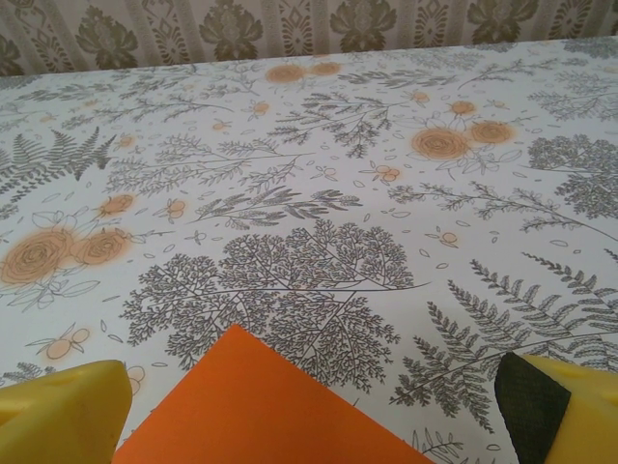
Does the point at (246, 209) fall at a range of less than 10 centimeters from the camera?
no
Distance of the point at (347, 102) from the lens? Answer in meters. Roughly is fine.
0.33 meters
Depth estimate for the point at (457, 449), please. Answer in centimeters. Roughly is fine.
14 centimeters
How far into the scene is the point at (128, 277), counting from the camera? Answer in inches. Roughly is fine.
9 inches
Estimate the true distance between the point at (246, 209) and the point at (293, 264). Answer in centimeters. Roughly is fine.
6 centimeters
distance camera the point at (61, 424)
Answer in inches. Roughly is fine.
3 inches
